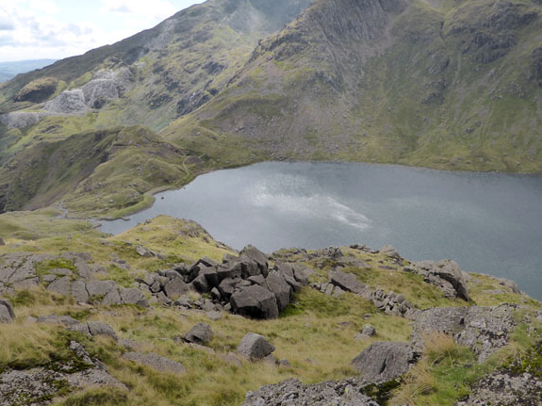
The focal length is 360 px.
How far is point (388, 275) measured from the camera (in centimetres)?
5031

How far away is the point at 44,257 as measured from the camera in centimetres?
2966

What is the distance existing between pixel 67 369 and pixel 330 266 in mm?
44799

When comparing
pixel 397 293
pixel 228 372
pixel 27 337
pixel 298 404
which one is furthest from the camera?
pixel 397 293

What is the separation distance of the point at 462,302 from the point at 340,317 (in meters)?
23.3

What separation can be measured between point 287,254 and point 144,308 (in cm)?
4100

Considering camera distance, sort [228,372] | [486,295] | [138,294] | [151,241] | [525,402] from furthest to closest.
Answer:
[151,241] > [486,295] > [138,294] > [228,372] > [525,402]

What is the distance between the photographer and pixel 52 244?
43.9m

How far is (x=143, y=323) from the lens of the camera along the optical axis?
846 inches

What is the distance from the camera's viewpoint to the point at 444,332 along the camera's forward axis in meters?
14.0

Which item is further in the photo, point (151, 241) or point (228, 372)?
point (151, 241)

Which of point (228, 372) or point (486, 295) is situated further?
point (486, 295)

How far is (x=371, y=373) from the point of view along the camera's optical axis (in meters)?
13.4

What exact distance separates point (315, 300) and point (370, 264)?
25245mm

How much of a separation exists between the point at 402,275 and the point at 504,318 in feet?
134

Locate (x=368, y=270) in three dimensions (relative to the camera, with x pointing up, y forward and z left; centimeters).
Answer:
(-953, 5144, -1350)

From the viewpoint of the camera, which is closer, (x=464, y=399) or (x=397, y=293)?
(x=464, y=399)

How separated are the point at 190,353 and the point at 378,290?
2865cm

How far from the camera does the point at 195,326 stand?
21.1 m

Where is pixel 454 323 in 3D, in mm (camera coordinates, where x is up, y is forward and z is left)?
(-4838, 14921, -7336)

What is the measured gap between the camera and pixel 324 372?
15.9m

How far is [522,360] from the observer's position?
9800mm

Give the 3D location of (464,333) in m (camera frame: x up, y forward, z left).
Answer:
(-4.24, 12.06, -6.22)
